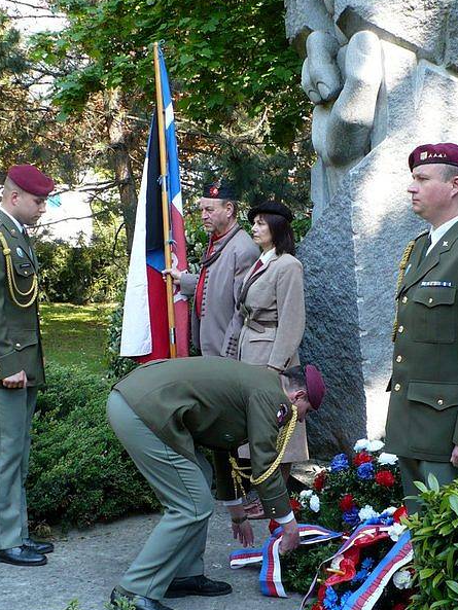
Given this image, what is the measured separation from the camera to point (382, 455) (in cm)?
430

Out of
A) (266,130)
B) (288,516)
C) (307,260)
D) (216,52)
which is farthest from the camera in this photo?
(266,130)

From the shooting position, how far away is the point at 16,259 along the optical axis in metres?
4.66

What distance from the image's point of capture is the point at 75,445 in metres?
5.46

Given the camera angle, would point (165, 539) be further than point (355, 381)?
No

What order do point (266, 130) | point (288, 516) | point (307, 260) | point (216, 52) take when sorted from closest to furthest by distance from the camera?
point (288, 516)
point (307, 260)
point (216, 52)
point (266, 130)

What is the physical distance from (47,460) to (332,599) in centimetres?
233

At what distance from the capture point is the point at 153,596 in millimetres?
3795

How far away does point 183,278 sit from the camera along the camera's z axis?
17.6ft

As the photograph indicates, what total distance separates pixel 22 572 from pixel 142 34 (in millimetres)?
6858

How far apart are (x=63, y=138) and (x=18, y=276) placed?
397 inches

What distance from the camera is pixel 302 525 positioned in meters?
4.29

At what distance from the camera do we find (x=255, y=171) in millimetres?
13325

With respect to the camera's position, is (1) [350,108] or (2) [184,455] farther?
(1) [350,108]

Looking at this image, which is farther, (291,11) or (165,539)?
(291,11)

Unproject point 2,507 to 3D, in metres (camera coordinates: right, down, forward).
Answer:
(-1.23, 1.10, 4.65)

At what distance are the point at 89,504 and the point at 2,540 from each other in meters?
0.65

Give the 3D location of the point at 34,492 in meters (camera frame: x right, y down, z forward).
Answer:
(-1.16, 1.12, 5.11)

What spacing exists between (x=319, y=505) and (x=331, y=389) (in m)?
1.14

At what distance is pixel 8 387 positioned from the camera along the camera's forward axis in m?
4.60

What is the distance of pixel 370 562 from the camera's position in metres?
3.74

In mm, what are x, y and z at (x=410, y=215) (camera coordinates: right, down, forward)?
(1150, -568, 5355)

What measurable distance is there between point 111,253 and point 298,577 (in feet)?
52.4
